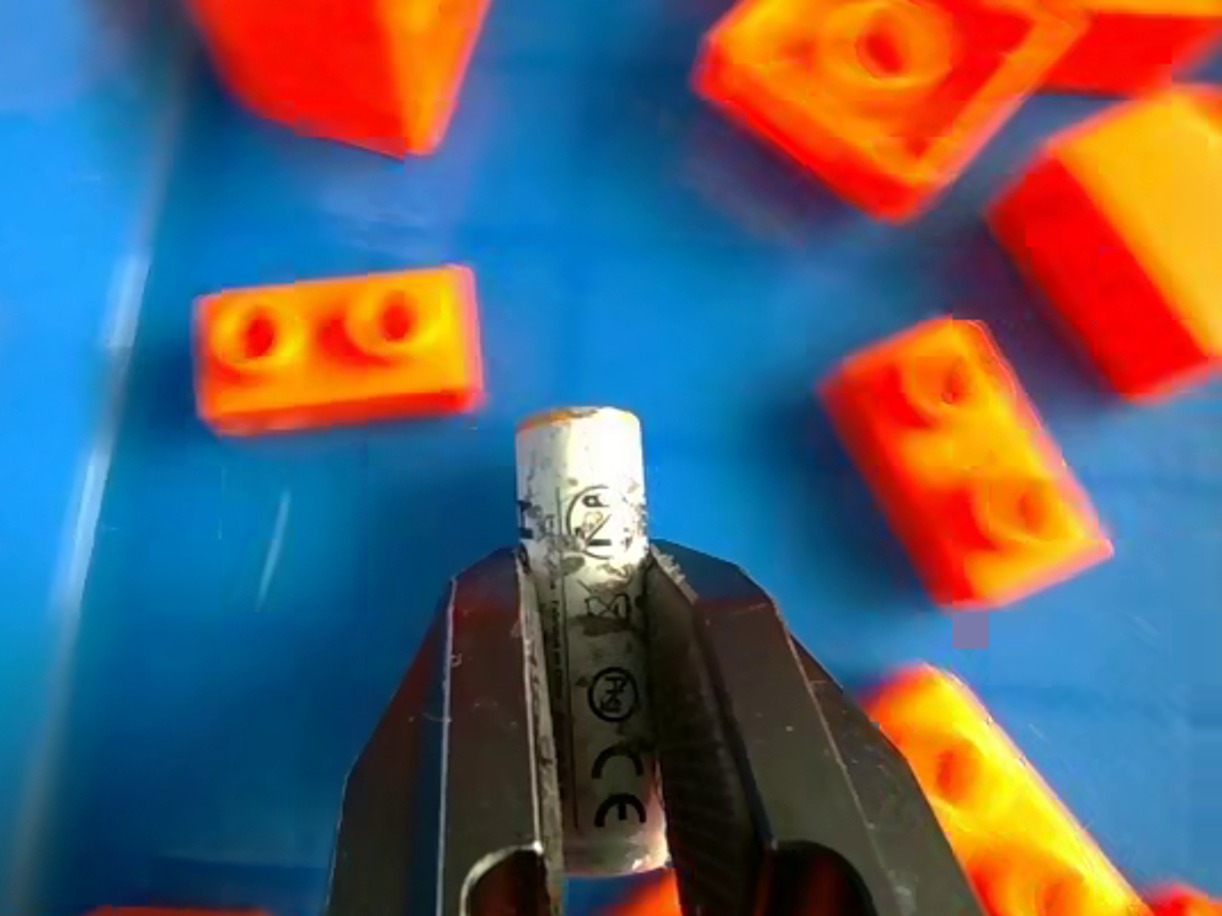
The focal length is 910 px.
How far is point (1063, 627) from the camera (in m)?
0.116
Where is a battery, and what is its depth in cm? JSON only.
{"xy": [585, 615], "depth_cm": 9.5}
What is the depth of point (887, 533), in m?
0.119
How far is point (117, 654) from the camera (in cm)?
11.7
